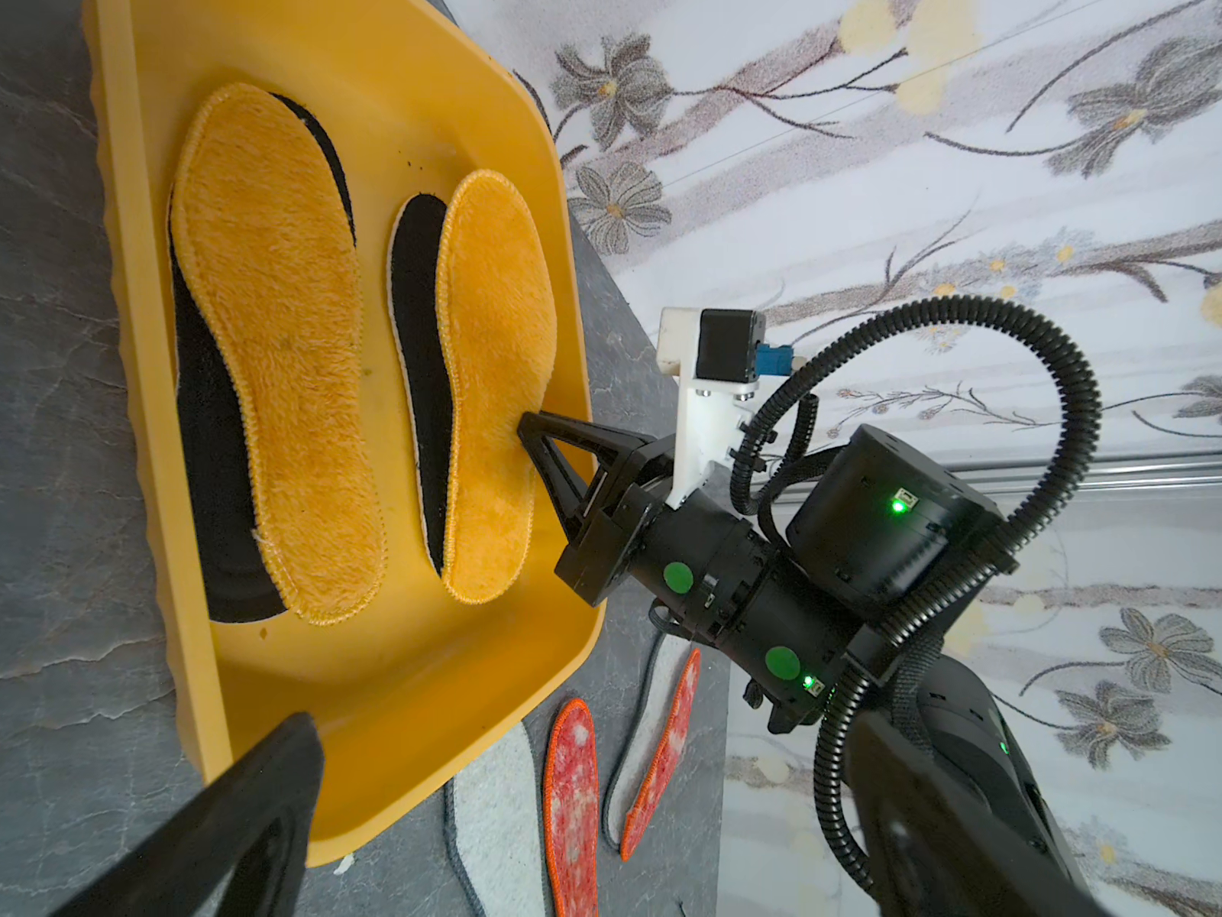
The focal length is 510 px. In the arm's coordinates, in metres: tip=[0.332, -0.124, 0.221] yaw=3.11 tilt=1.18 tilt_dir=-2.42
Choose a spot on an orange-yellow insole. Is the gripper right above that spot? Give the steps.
Orange-yellow insole: at (279, 358)
Spot straight below the gripper: (217, 675)
Error right in the picture ≈ 0.022 m
Error up in the picture ≈ 0.115 m
Picture right, in the arm's axes = (cos(yaw), sin(yaw)) = (cos(3.11), sin(3.11)) = (-1.000, 0.032)
Picture up, in the arm's axes = (-sin(yaw), cos(yaw)) = (-0.032, -1.000)
Move = error right × picture right + error up × picture up = 0.022 × (-1.000, 0.032) + 0.115 × (-0.032, -1.000) = (-0.026, -0.114) m
Goal = tip + move = (0.332, -0.124) + (-0.026, -0.114) = (0.306, -0.238) m
Distance to move = √((-0.026)² + (-0.114)²) = 0.117 m
Lined up (within 0.02 m)? 0.117 ≥ 0.02, so no
